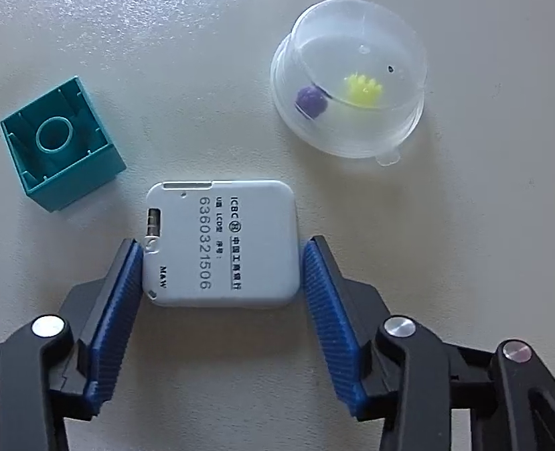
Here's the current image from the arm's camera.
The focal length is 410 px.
From the lens, the surface at column 19, row 55 is about 0.143m away.
The camera sees the surface at column 290, row 290 at a depth of 0.124m.
The surface at column 100, row 126 has a depth from the camera of 0.113m.
Taking depth into account, the surface at column 19, row 55 and the surface at column 199, row 253 are 0.122m apart.
Comparing the surface at column 23, row 409 and the surface at column 94, row 21, the smaller distance from the camera belongs to the surface at column 23, row 409.
The actual distance between the surface at column 94, row 21 and the surface at column 100, row 126 is close to 0.075m.
